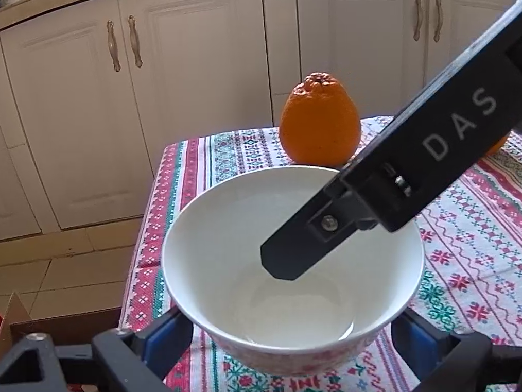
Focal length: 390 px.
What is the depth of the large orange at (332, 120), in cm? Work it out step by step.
Real span ≈ 7.6 cm
Endpoints: (281, 115), (361, 123)
Span in pixels = √((361 - 281)² + (123 - 115)²) = 80 px
Distance = focal length · real span / span in pixels = 390 · 7.6 / 80 = 37.0 cm
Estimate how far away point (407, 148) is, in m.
0.081
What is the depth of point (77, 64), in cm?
83.6
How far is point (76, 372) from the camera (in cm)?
8.5
